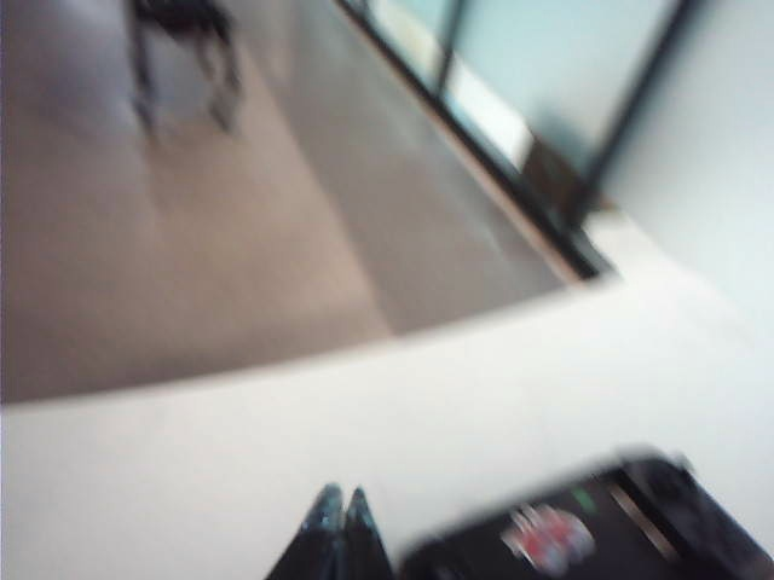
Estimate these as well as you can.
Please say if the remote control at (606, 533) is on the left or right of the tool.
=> right
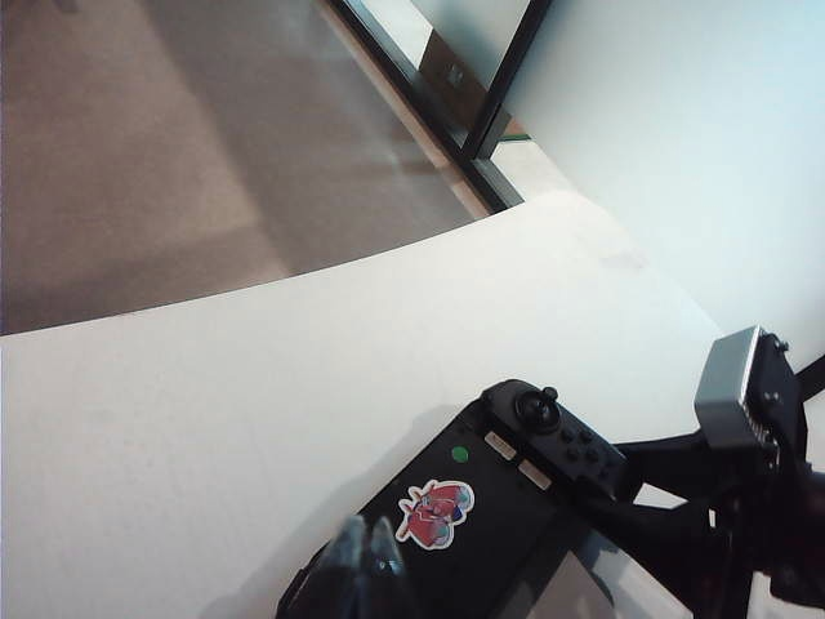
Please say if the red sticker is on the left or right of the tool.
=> right
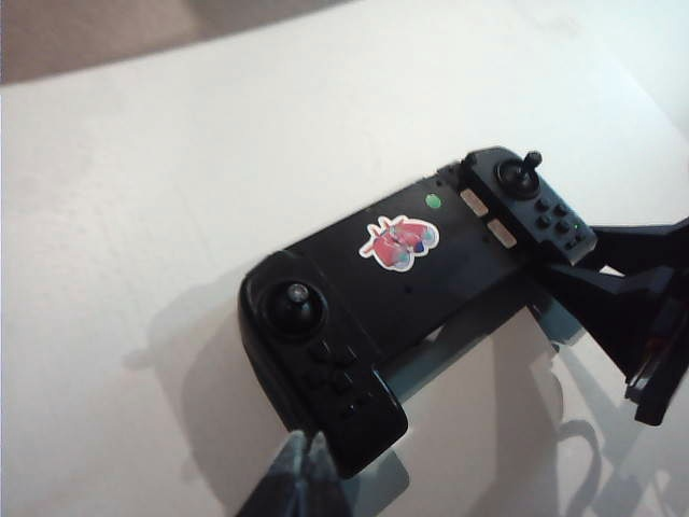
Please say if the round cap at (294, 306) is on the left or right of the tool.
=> left
